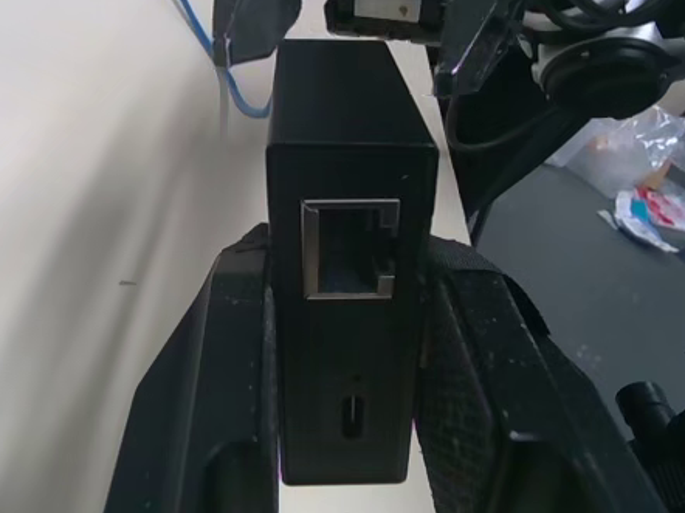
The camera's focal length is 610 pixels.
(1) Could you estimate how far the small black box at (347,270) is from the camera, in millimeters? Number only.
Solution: 79
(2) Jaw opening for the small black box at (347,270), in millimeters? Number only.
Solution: 19
